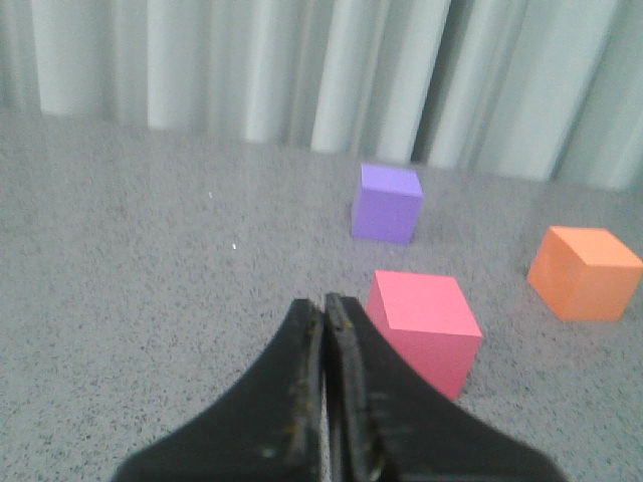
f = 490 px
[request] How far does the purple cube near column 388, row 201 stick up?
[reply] around 5.9 centimetres
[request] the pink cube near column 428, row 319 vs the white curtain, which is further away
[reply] the white curtain
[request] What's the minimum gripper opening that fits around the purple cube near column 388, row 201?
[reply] around 6.5 centimetres
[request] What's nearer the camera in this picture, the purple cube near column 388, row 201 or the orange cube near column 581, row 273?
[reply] the orange cube
